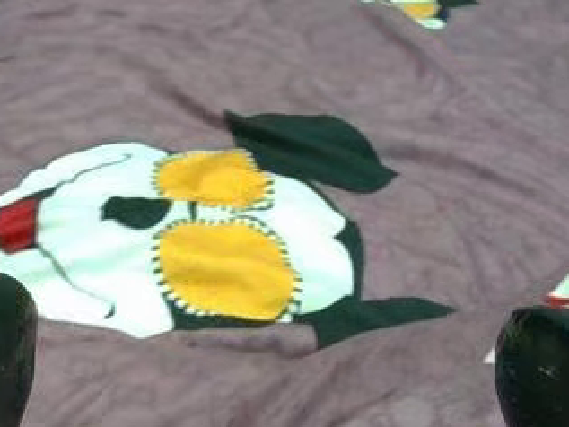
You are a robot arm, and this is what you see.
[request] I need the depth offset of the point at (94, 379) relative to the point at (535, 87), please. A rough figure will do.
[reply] -13 inches
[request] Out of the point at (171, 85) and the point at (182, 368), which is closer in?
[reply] the point at (182, 368)
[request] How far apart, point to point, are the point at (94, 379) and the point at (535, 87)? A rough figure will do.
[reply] 18 inches
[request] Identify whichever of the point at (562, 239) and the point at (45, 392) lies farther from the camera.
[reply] the point at (562, 239)
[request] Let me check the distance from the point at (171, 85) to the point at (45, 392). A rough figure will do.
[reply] 11 inches
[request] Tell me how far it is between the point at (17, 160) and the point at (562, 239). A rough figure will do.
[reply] 12 inches
